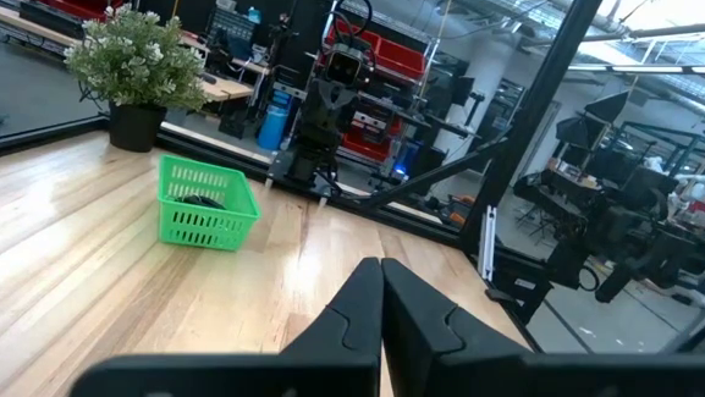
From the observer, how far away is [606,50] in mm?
4534

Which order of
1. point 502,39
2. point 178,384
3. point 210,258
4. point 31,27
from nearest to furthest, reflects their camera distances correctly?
point 178,384 → point 210,258 → point 31,27 → point 502,39

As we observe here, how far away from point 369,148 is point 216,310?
421.6cm

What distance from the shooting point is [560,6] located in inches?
168.99

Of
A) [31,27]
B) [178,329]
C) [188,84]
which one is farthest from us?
[31,27]

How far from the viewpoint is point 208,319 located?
13.85 inches

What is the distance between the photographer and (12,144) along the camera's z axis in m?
0.502

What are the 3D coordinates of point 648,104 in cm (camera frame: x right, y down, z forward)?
(336.1, -106.9, 455.0)

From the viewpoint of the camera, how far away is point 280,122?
4.237m

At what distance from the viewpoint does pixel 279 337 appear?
365 mm

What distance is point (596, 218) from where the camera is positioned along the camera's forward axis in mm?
824

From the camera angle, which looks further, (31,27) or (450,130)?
(450,130)

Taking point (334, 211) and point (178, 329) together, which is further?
point (334, 211)

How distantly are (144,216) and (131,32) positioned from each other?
11.45 inches

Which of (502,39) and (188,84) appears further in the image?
(502,39)

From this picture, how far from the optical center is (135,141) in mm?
650

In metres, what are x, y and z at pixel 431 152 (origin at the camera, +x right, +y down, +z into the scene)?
(0.834, -0.488, 4.209)

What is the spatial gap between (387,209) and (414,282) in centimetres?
74.4

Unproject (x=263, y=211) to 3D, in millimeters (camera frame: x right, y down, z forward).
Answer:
(-142, 22, 626)

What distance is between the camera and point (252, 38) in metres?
4.565

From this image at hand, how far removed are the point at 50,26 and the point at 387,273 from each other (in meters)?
2.400

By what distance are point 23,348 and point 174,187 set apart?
0.310 m

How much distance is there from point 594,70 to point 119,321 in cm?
549.6
